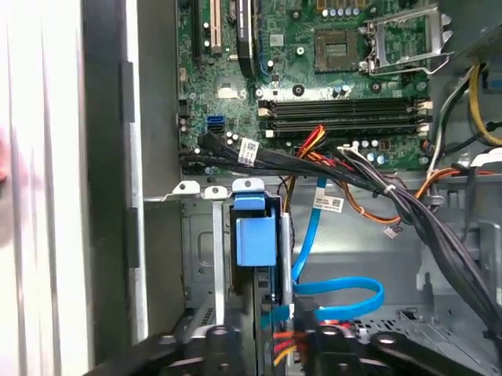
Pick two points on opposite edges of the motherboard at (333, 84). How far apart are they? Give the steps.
Real span ≈ 24.2 cm
Endpoints: (179, 84), (427, 84)
Span in pixels = 427 - 179 = 248 px
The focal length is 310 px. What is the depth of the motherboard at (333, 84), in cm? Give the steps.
Depth = focal length * real span / span in pixels = 310 * 24.2 / 248 = 30.2 cm
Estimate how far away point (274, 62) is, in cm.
30.7
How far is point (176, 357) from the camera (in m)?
0.102
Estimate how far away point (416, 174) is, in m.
0.304
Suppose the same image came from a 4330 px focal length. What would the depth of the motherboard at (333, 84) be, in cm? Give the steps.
Depth = focal length * real span / span in pixels = 4330 * 24.2 / 248 = 422.5 cm
